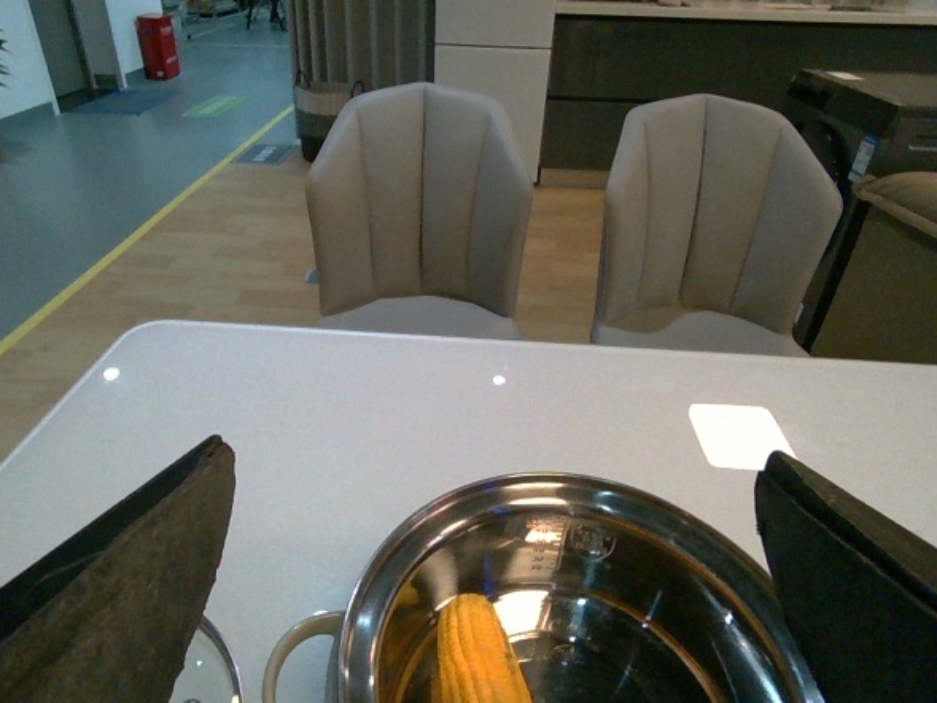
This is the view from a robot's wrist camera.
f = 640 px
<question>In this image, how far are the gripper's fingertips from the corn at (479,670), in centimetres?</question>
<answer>From the end effector fingertips to the corn at (479,670) it is 29.4 centimetres.</answer>
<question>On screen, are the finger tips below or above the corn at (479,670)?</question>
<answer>In the image, the finger tips are above the corn at (479,670).</answer>
